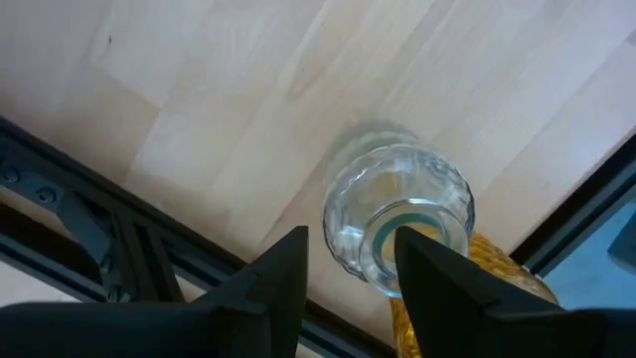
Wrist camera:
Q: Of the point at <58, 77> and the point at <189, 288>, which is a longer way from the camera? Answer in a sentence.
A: The point at <189, 288> is deeper.
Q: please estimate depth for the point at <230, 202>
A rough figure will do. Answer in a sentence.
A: I'd say 21 centimeters.
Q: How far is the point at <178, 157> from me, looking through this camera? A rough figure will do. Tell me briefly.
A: 20 centimeters, roughly.
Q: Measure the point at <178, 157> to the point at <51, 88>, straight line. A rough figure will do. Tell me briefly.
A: About 8 centimeters, straight-line.
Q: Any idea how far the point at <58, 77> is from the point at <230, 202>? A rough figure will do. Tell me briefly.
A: Around 12 centimeters, point to point.
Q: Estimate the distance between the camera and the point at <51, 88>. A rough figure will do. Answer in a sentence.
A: Its depth is about 18 centimeters.
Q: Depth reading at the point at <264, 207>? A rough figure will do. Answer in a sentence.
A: It's 21 centimeters away.
